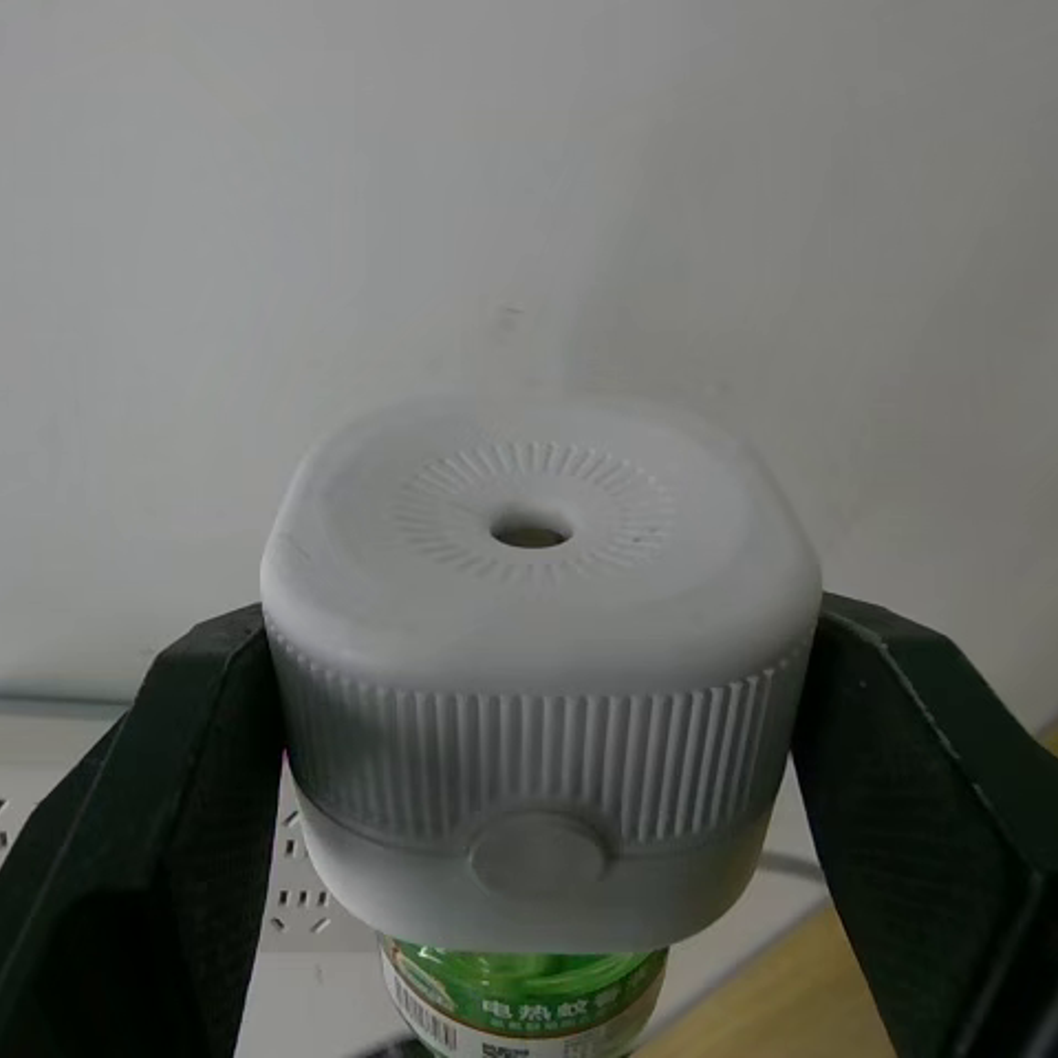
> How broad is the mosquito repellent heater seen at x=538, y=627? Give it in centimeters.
4.8 cm or so.
